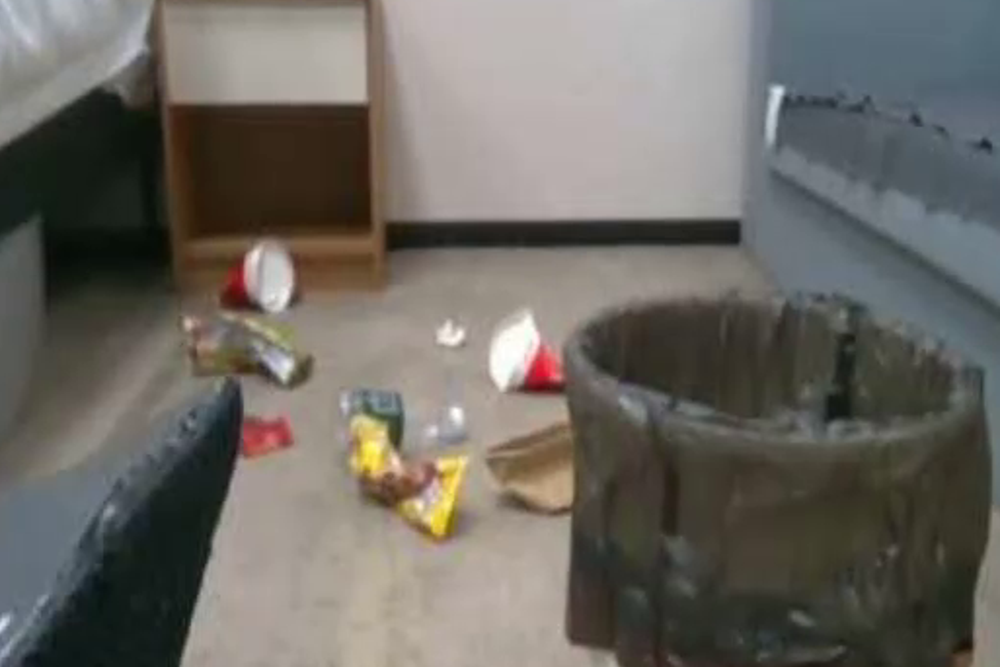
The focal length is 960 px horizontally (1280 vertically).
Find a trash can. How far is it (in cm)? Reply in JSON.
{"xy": [780, 515], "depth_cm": 48.9}
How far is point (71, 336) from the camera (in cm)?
151.2
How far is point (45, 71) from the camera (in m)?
1.228
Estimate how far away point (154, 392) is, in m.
1.335
